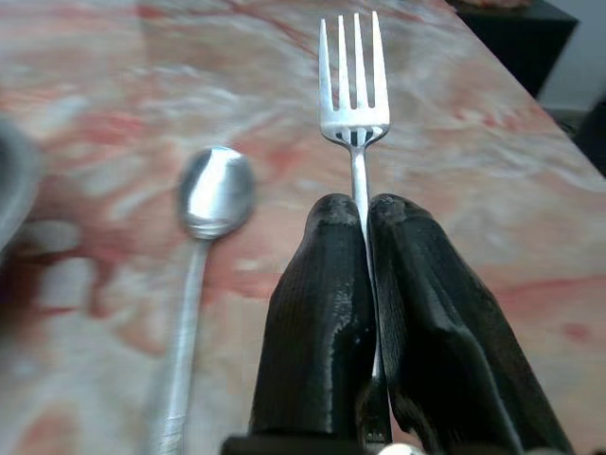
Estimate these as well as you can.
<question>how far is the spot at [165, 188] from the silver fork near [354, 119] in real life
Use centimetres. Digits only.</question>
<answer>13.5</answer>
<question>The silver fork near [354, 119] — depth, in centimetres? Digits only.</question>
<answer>12.7</answer>
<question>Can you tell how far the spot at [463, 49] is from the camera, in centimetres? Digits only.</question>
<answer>44.1</answer>
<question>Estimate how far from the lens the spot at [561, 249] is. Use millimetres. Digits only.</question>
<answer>201</answer>
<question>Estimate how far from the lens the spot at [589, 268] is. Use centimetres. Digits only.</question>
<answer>19.1</answer>
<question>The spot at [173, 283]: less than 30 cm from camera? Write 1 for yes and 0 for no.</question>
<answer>1</answer>
